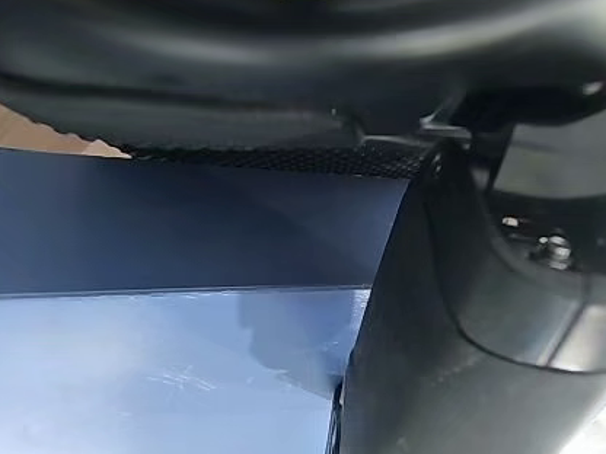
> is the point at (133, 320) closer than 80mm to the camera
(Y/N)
N.
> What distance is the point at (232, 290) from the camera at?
100mm or so.
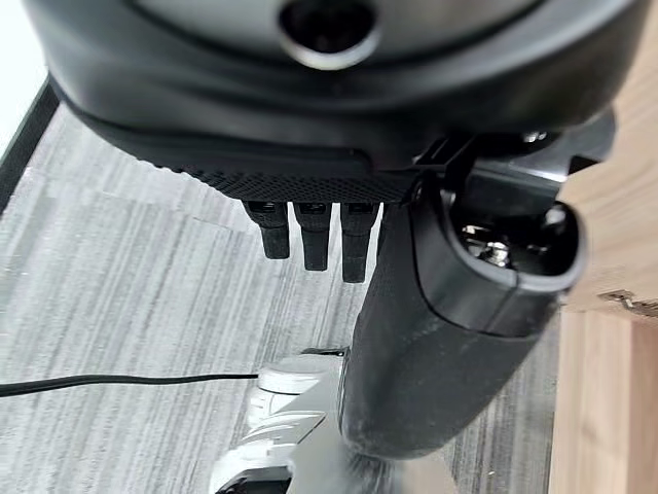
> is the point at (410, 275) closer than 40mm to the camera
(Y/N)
N.
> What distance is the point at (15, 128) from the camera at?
594mm or so.
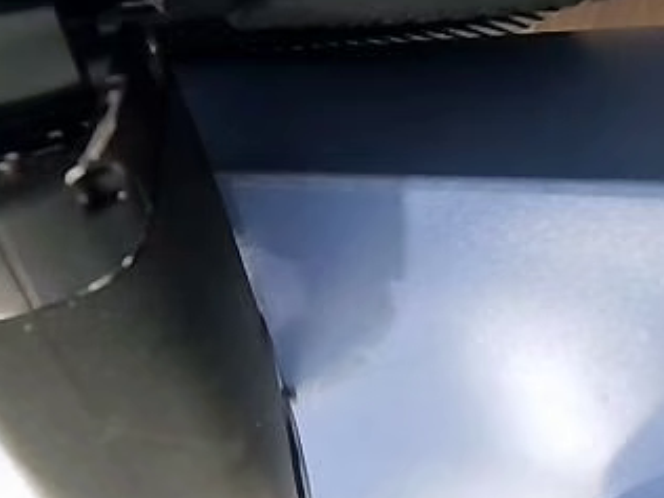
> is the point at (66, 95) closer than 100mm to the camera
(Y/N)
Y.
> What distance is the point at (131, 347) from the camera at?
66mm or so.
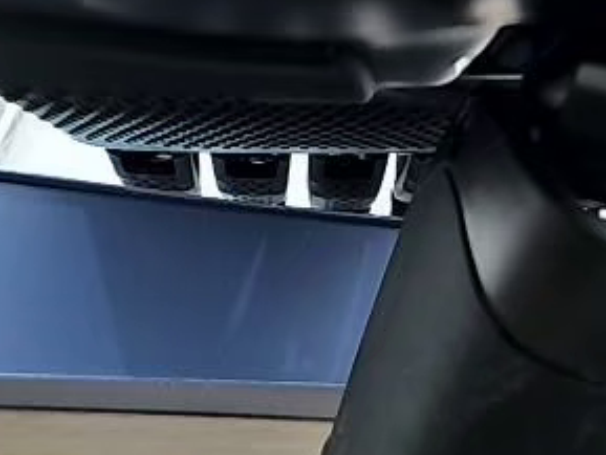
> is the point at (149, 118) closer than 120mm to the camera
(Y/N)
Y.
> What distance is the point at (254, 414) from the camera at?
179mm or so.
